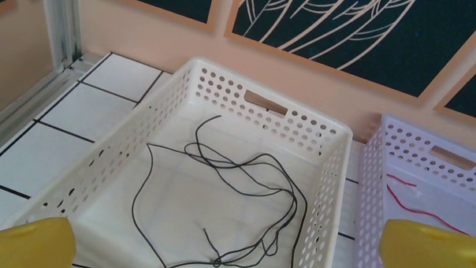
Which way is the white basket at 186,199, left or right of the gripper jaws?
Easy: left.
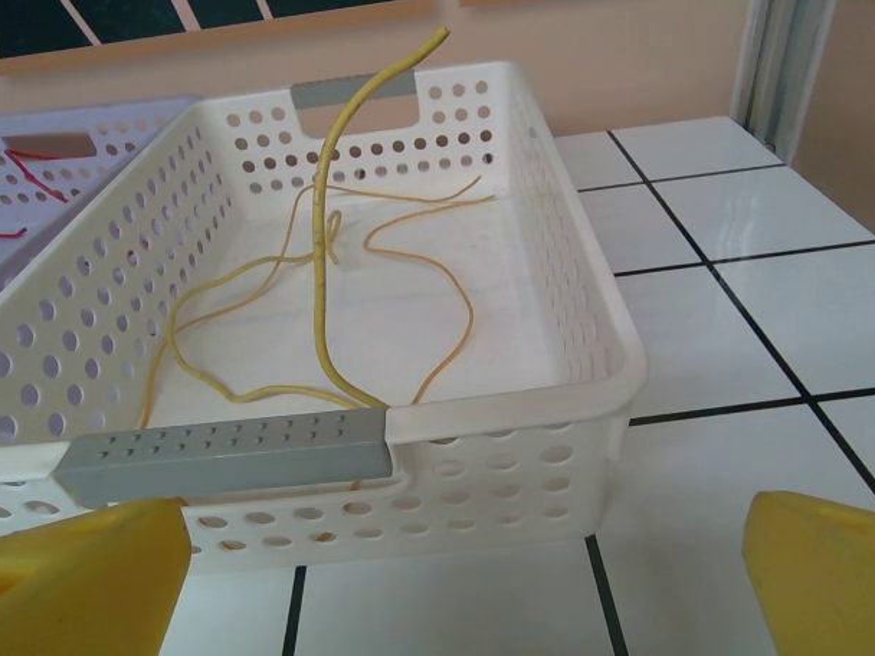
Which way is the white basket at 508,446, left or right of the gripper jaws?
Easy: right.
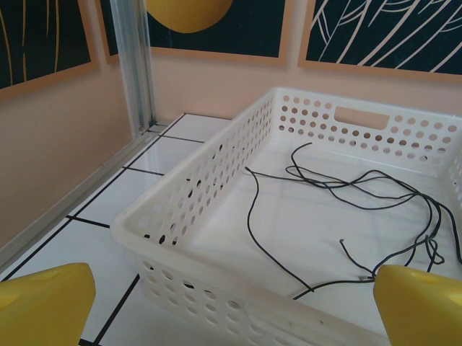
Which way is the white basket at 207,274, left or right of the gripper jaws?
Easy: left.
